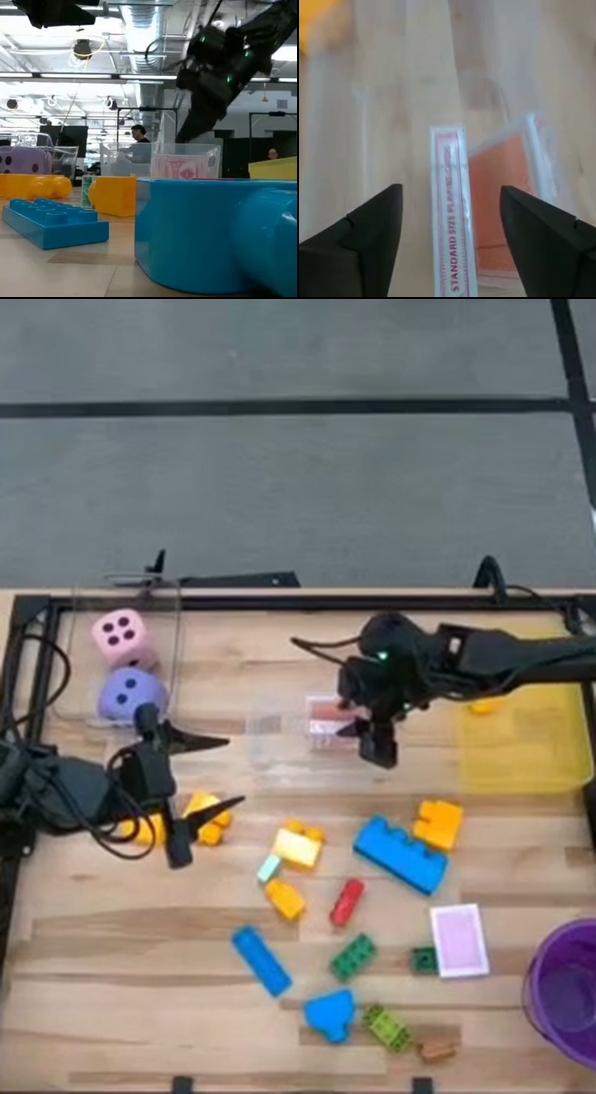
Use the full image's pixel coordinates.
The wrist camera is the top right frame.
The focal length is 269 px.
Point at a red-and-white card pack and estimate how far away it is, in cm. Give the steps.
Position in the image: (450, 216)
Opposite edges: (432, 213), (471, 211)
Span in the image = √((471 − 432)² + (213 − 211)²) = 39 px
Physical span ≈ 1.9 cm
Distance from the camera = focal length × physical span ÷ span in the image = 269 × 1.9 ÷ 39 = 13.1 cm
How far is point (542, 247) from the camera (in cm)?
7.4
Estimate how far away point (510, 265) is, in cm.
14.5
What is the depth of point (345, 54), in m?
0.256
